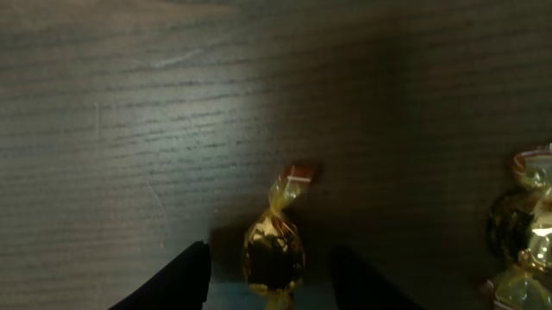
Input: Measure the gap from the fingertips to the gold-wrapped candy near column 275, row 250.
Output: 1.1 cm
